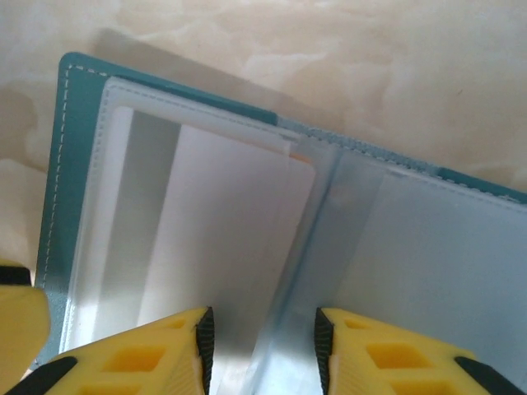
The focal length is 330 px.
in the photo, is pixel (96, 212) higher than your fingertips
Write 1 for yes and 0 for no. 1.
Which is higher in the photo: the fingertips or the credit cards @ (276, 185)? The credit cards @ (276, 185) is higher in the photo.
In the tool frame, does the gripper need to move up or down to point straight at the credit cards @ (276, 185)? It's up.
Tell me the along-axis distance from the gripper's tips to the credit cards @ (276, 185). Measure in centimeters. The credit cards @ (276, 185) are 0.8 centimetres ahead.
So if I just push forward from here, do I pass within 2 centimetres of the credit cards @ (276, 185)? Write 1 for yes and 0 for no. 0
